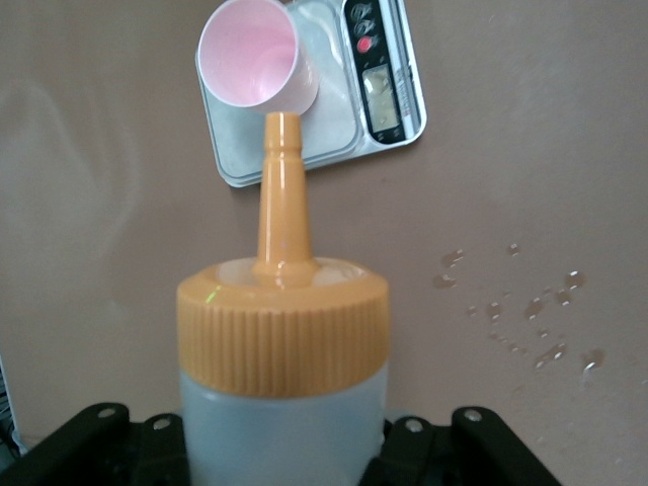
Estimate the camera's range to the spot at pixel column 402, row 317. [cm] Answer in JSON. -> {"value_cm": 37.8}
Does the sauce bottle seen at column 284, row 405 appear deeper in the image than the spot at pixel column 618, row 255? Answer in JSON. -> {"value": false}
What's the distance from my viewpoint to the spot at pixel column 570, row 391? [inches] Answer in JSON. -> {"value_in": 13.4}
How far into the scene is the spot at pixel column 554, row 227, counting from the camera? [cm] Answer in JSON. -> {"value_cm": 33.3}
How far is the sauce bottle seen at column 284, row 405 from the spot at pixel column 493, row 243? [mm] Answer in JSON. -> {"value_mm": 314}
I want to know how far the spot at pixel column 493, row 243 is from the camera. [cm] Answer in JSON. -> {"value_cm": 34.8}
